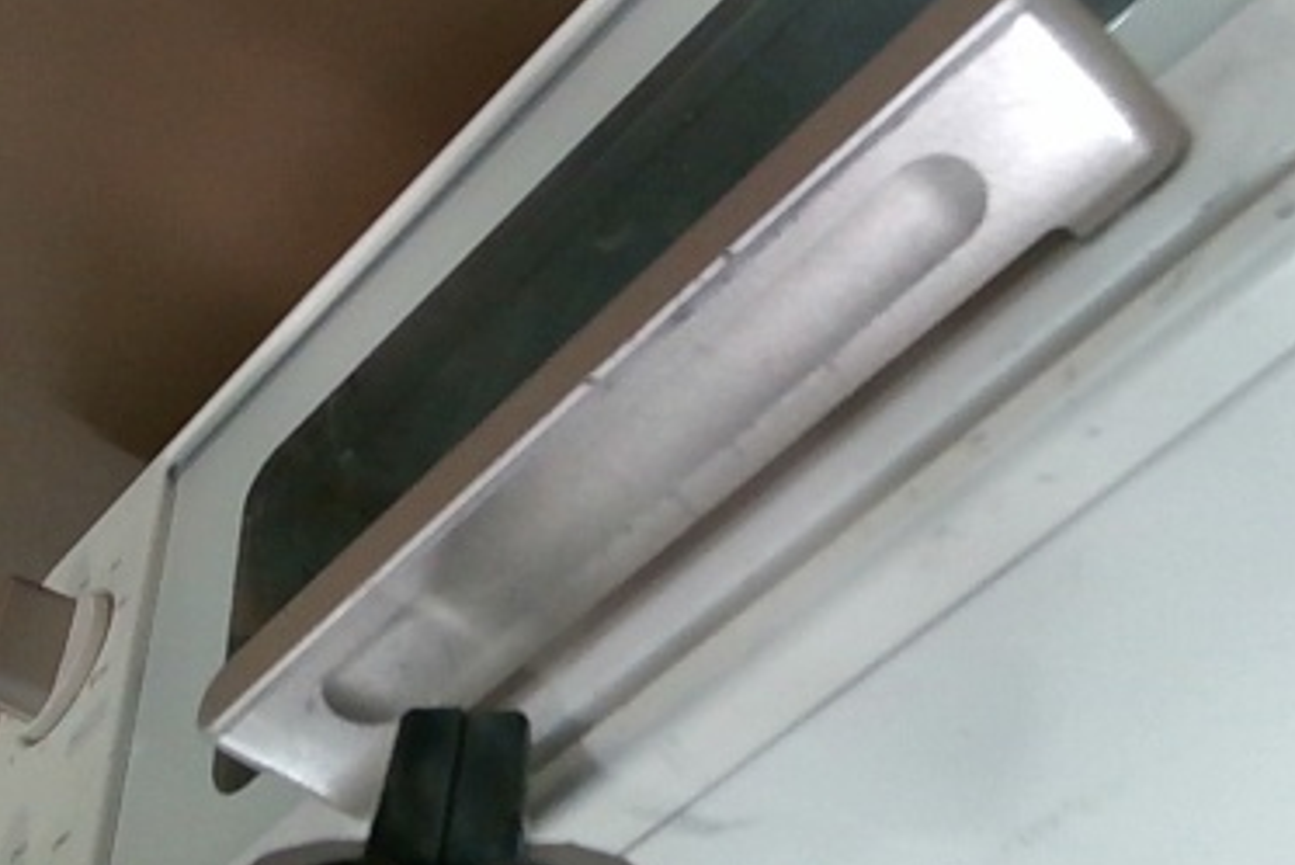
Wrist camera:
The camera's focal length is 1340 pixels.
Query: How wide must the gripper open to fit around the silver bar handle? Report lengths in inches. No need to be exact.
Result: The real-world width of the silver bar handle is close to 1in.
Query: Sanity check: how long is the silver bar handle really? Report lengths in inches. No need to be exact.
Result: At its longest, the silver bar handle measures roughly 5in.
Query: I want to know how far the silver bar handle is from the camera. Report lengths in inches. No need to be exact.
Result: The silver bar handle sits 6in from the camera.
